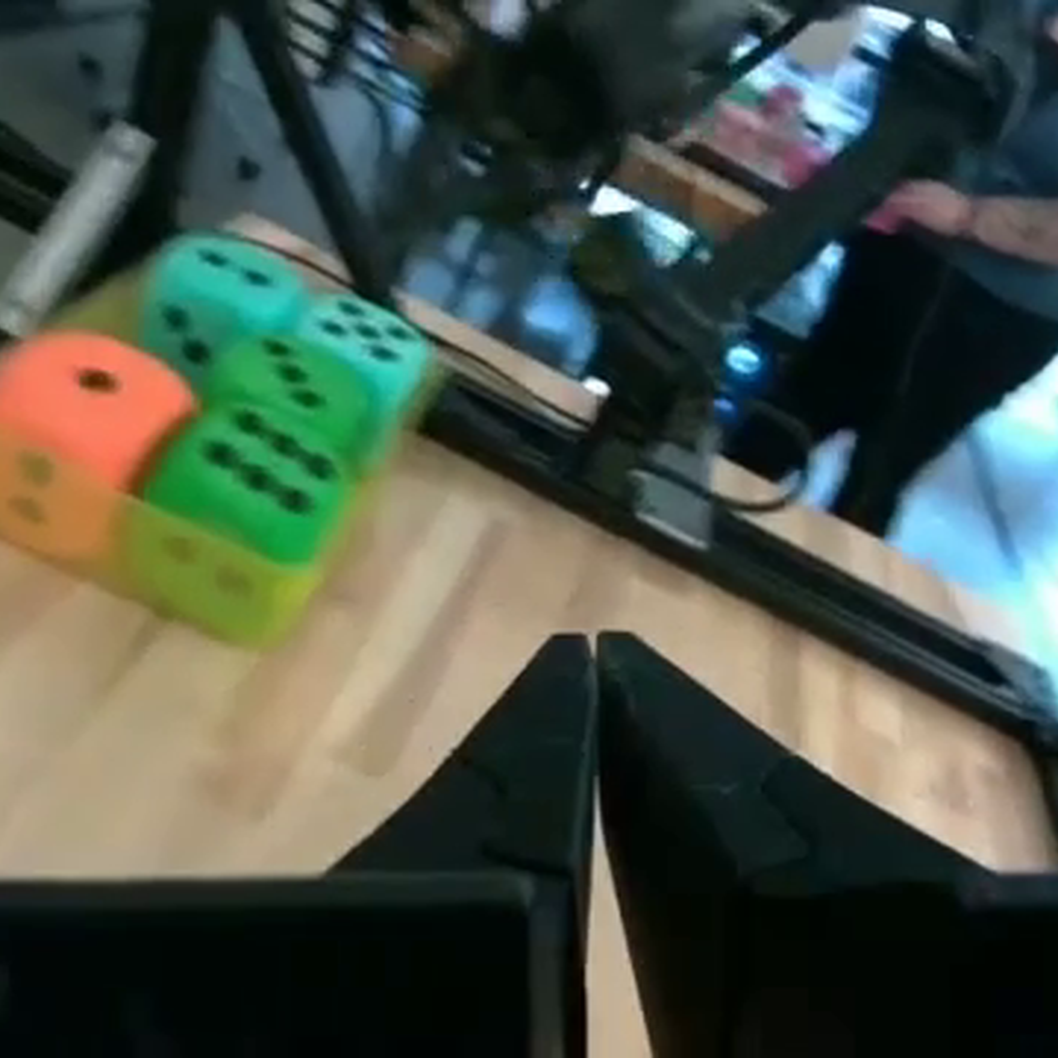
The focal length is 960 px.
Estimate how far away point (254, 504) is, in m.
0.424
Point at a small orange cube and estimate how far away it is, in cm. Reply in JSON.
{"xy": [77, 412], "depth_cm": 42.3}
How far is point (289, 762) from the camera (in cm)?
43.2
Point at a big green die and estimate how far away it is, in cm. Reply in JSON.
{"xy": [221, 295], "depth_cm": 55.1}
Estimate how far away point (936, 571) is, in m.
0.817
